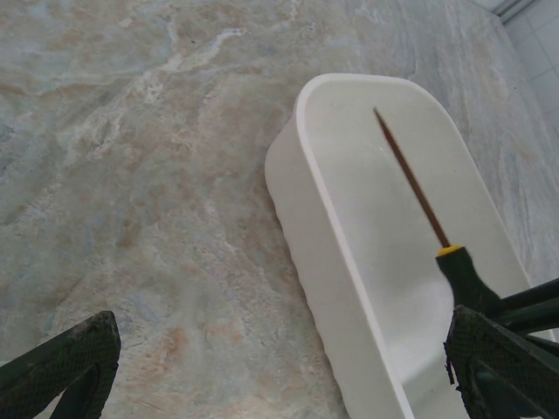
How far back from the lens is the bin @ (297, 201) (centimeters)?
approx. 20.0 cm

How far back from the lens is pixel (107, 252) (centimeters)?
approx. 17.7 cm

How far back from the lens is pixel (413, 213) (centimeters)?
approx. 30.6 cm

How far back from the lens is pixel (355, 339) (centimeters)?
approx. 17.7 cm

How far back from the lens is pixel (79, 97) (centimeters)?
approx. 19.7 cm

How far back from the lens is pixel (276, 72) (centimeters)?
approx. 28.7 cm

